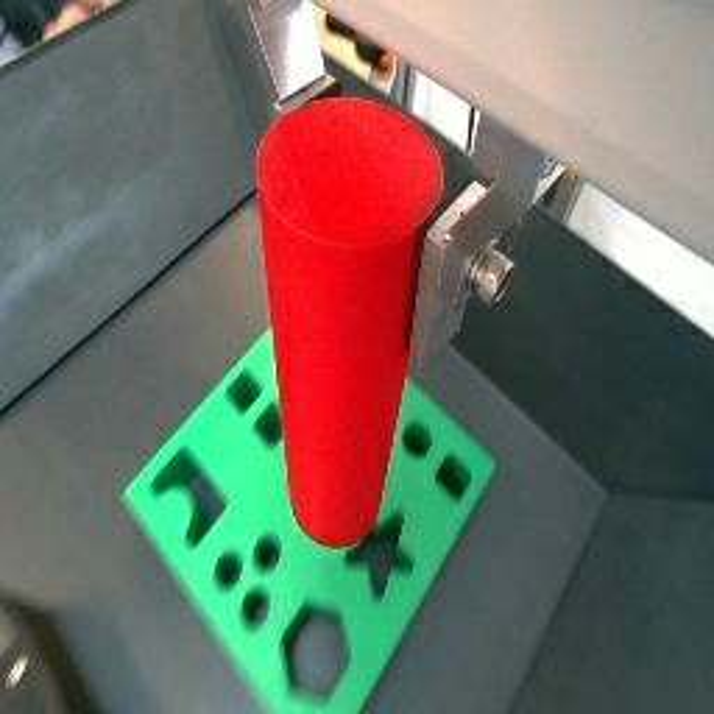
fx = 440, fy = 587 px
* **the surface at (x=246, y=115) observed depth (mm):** 572
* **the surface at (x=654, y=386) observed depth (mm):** 352
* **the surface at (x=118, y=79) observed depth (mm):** 495
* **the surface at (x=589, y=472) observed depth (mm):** 429
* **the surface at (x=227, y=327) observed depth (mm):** 496
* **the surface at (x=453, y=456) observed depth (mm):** 387
